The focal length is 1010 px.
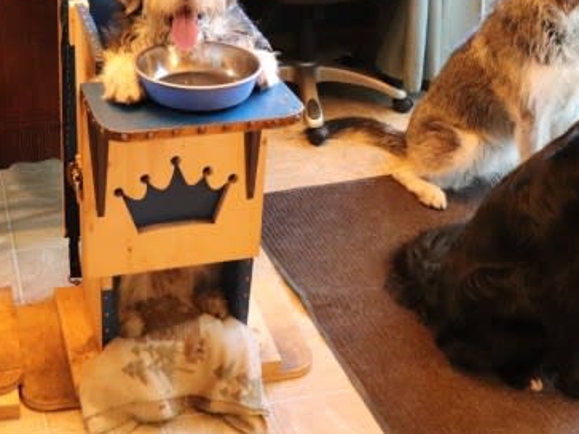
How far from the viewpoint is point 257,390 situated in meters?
2.38

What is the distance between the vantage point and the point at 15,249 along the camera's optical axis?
116 inches

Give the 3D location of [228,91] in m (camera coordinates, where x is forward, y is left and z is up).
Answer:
(1.93, 0.12, 0.24)

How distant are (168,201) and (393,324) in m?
0.84

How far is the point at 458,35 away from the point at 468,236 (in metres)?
1.58

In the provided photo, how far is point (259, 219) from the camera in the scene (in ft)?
7.32

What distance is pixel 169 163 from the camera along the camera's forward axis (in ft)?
6.86

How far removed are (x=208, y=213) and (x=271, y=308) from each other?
0.58m

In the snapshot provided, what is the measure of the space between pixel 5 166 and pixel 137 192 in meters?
0.98

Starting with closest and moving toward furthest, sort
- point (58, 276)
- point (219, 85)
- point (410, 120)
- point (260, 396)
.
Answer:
1. point (219, 85)
2. point (260, 396)
3. point (58, 276)
4. point (410, 120)

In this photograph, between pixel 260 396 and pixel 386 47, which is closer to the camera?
pixel 260 396

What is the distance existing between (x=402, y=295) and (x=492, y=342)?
0.37 m

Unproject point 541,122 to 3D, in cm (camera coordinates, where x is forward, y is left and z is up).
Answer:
(312, -76, 29)

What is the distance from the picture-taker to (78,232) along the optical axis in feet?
8.65

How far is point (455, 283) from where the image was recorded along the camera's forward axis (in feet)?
8.28

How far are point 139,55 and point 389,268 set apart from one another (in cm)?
119

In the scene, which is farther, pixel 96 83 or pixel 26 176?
pixel 26 176

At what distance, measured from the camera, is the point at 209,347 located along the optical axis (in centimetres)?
234

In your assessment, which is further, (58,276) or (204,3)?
(58,276)

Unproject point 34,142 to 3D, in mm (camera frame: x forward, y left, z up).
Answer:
(2901, 746, 216)

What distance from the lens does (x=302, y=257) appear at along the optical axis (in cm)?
299

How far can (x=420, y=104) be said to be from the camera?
3.40m

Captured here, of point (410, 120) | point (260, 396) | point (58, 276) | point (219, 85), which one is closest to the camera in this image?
point (219, 85)
